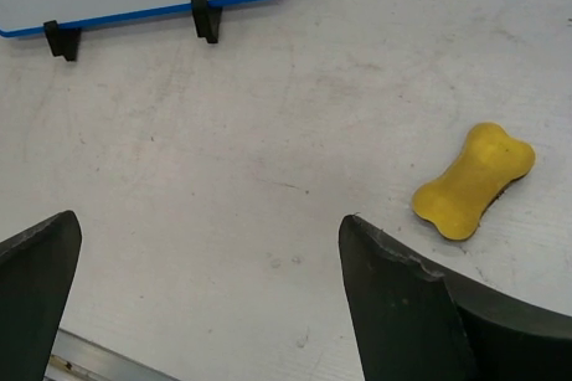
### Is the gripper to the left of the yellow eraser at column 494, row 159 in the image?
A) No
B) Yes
B)

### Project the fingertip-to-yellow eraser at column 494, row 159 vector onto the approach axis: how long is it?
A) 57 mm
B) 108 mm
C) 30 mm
B)

